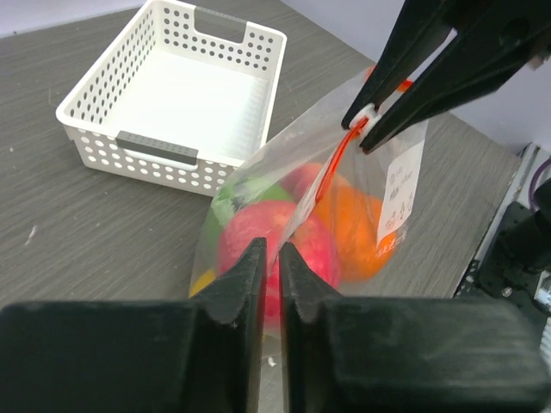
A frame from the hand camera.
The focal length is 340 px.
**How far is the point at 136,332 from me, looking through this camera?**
3.6 cm

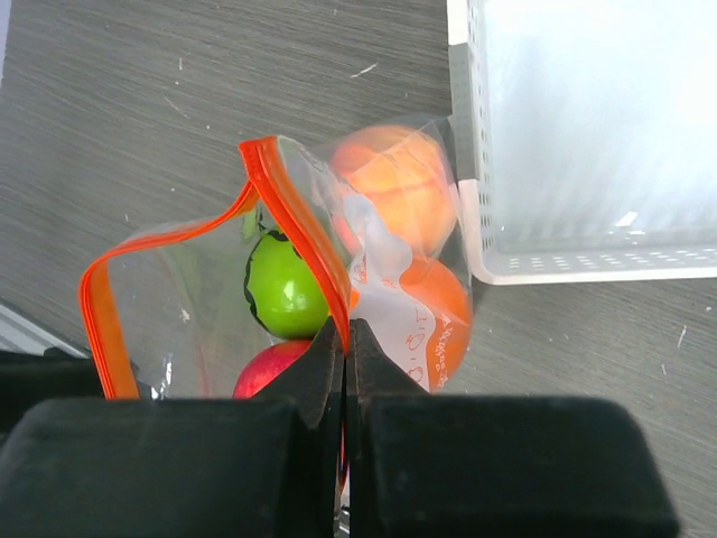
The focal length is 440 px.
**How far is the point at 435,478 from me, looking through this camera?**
3.0 cm

